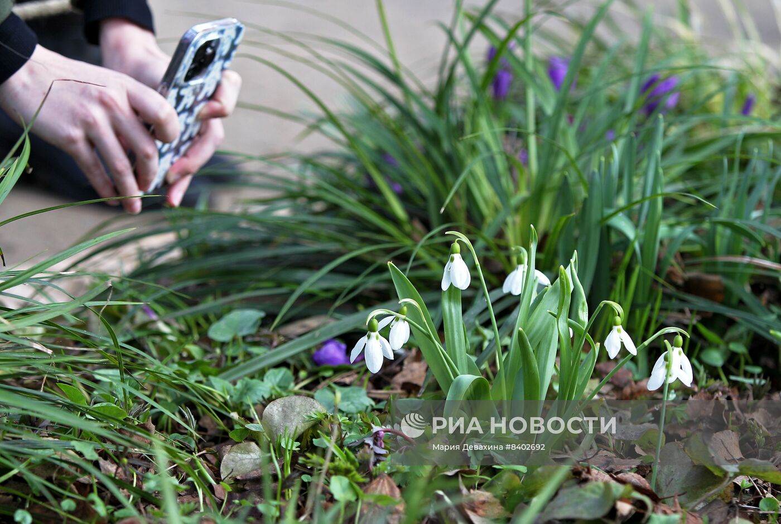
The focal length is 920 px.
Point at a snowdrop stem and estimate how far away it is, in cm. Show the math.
Location: (487, 297)
Edges: (459, 232), (506, 395)
Size in the image = sqrt((506 - 459)**2 + (395 - 232)**2) = 170 px
Real size ~ 10.1 cm
Distance = focal length * real size / size in the image = 920 * 10.1 / 170 = 54.7 cm
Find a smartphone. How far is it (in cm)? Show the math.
Location: (195, 82)
Edges: (150, 191), (223, 18)
Size in the image = sqrt((223 - 150)**2 + (191 - 18)**2) = 188 px
Real size ~ 14.6 cm
Distance = focal length * real size / size in the image = 920 * 14.6 / 188 = 71.4 cm
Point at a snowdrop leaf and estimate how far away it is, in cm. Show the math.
Location: (454, 328)
Edges: (449, 287), (460, 371)
Size in the image = sqrt((460 - 449)**2 + (371 - 287)**2) = 85 px
Real size ~ 5.3 cm
Distance = focal length * real size / size in the image = 920 * 5.3 / 85 = 57.4 cm
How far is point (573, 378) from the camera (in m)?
0.554
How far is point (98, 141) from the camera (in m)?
0.683
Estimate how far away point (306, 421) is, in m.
0.578
